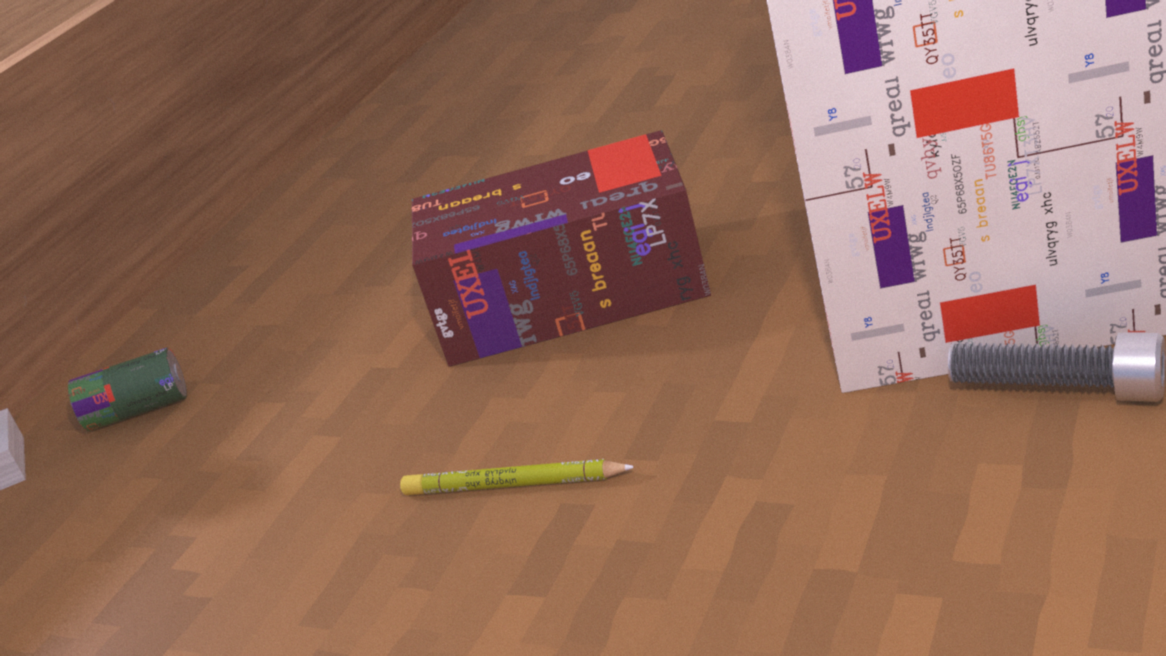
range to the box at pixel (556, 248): 79.6 cm
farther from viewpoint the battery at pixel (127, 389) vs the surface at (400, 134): The surface at (400, 134)
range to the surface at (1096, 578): 56.7 cm
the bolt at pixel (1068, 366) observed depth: 65.3 cm
